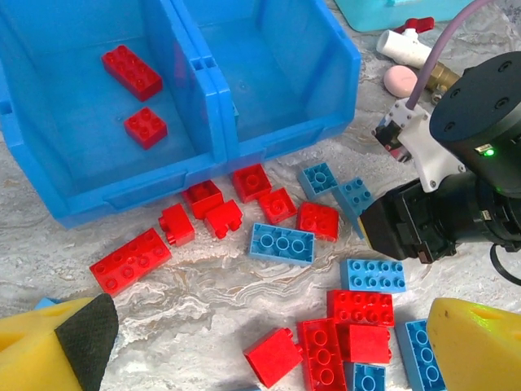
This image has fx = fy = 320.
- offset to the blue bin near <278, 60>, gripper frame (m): right by 0.012, then up by 0.051, then forward by 0.397
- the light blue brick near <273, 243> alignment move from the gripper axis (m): right by 0.006, then down by 0.110
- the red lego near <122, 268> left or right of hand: left
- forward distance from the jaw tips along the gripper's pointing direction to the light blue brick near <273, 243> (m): 0.200
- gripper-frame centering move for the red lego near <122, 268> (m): left by 0.129, then down by 0.108
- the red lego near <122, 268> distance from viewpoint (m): 0.282
